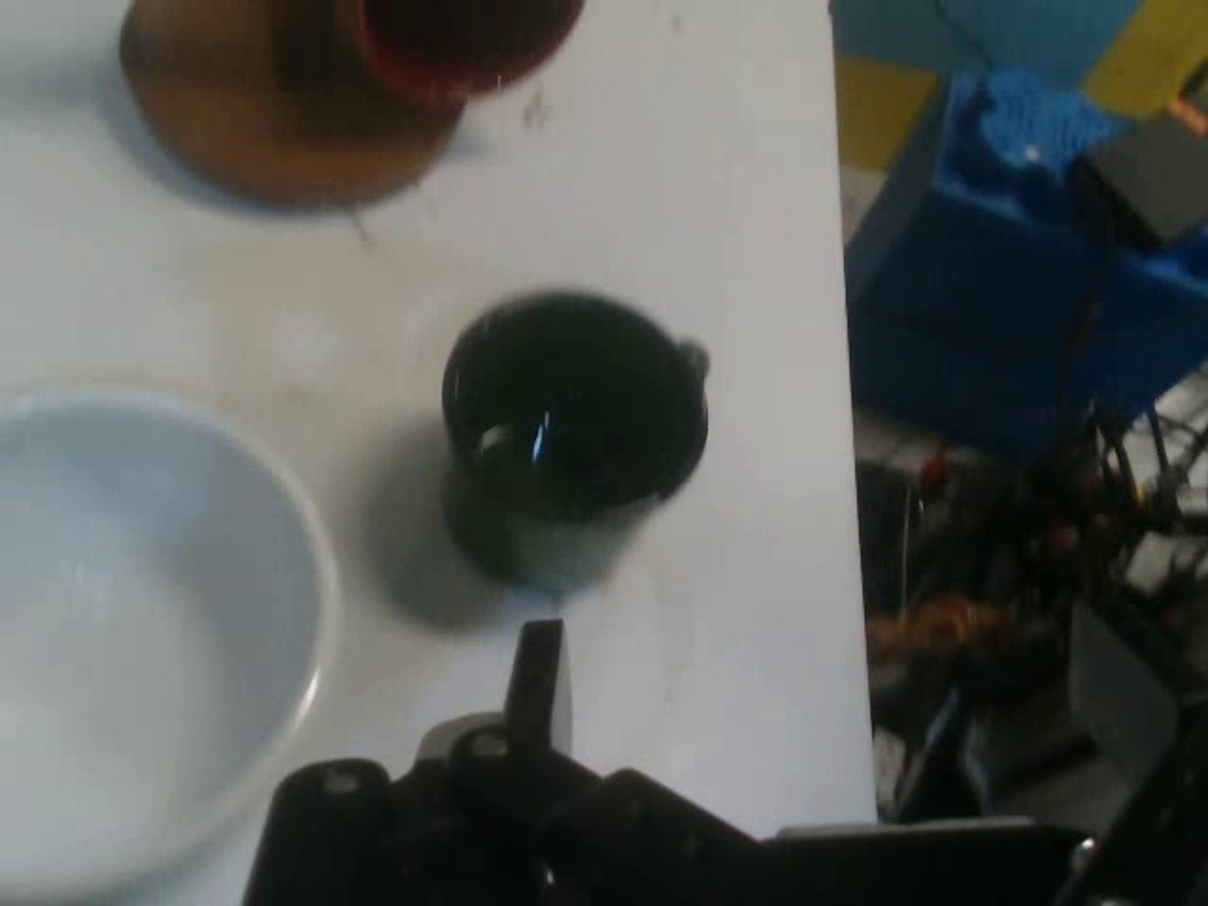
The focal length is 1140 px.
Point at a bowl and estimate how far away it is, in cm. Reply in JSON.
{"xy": [134, 623], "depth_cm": 36.7}
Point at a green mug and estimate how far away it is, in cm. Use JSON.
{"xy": [567, 436], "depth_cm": 42.1}
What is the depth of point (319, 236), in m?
0.474
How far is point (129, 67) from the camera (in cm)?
48.1
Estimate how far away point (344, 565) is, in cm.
40.6
